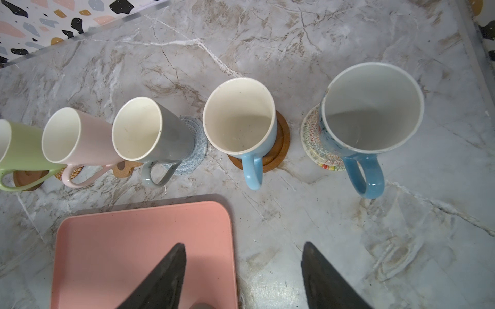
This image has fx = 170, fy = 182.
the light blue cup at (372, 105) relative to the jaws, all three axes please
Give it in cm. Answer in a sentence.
From the current fingertip position, the light blue cup at (372, 105) is reached by moving 15.4 centimetres to the right, 4.2 centimetres up and 14.4 centimetres forward.

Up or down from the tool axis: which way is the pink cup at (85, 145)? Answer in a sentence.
To aim directly at the pink cup at (85, 145), the end effector must shift, in its own frame, down.

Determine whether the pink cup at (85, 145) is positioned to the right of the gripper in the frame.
No.

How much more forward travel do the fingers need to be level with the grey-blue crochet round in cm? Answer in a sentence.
Measured along the approach axis, the fingertips are short of the grey-blue crochet round by 21.3 centimetres.

